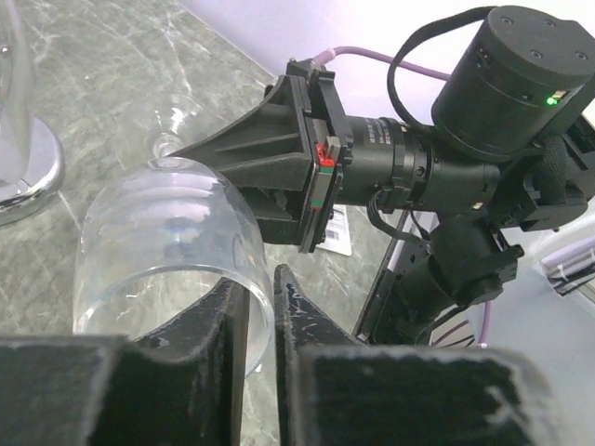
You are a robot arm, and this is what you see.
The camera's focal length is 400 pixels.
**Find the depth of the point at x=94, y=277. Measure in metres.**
0.130 metres or so.

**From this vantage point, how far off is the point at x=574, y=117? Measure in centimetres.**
Looks like 23.2 centimetres.

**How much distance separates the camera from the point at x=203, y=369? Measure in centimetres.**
Its depth is about 5.9 centimetres.

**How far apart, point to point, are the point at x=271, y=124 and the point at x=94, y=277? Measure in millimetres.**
I get 141 millimetres.

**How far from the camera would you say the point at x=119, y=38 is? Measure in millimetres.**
544 millimetres, roughly.

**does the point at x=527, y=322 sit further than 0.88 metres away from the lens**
no

